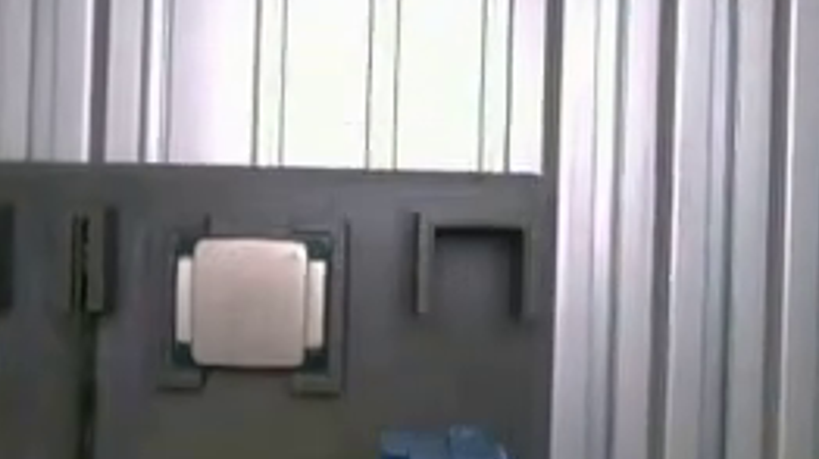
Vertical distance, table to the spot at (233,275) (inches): 1
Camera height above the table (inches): 17
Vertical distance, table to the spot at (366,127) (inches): 0
